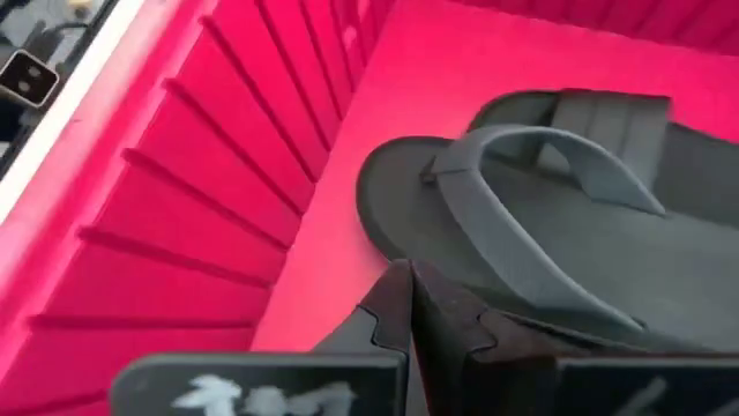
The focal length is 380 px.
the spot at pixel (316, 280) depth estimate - 304 mm
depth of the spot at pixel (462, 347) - 61 mm
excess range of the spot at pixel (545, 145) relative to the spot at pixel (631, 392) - 225 mm
